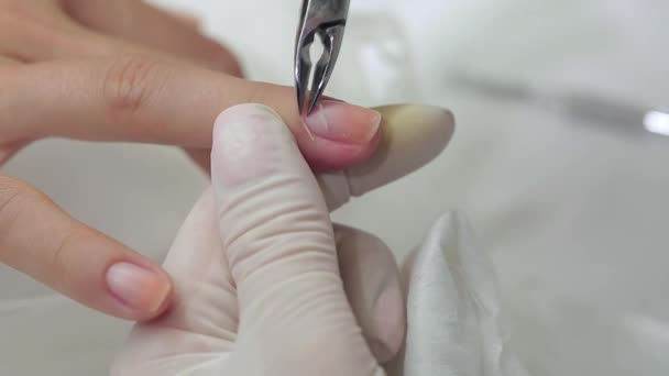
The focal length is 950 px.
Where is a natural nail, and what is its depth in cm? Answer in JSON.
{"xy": [343, 122], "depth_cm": 15.6}
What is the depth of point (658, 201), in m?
0.212
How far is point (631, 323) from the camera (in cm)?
19.4
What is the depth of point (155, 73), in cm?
17.9
